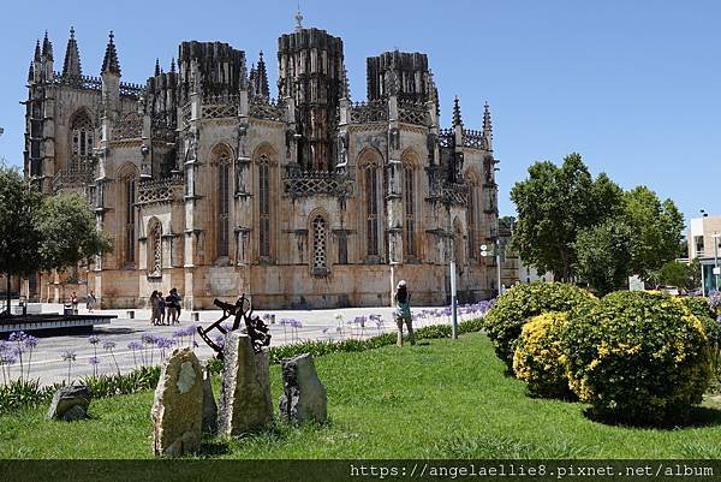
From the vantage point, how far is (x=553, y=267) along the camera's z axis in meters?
49.6

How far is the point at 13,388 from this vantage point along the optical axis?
35.4 ft

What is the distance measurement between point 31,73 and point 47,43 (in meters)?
3.24

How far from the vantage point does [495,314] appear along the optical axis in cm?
1303

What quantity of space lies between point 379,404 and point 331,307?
108ft

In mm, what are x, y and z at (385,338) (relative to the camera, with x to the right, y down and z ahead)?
(752, 2972, 20359)

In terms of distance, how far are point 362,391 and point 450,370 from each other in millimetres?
2643

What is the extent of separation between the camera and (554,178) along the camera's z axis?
4778 cm

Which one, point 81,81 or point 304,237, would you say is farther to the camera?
point 81,81

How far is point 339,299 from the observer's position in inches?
1714

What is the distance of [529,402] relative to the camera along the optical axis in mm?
10398

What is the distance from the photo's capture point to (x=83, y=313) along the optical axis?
139 feet

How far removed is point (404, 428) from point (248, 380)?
83.2 inches

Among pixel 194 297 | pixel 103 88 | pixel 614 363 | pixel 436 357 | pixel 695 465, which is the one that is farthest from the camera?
pixel 103 88

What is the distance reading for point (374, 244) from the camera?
44.9 meters

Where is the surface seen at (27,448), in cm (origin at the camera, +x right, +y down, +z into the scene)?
(-389, 242, 777)

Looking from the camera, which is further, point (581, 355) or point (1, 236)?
point (1, 236)

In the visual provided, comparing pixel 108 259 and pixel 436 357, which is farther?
pixel 108 259

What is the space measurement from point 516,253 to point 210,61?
95.0 feet

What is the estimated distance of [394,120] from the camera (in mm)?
44438

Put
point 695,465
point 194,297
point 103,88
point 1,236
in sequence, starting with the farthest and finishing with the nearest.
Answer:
point 103,88, point 194,297, point 1,236, point 695,465

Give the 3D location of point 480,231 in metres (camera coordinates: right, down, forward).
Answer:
(9.54, -0.77, 53.22)

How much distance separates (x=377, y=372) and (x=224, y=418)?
19.9 ft
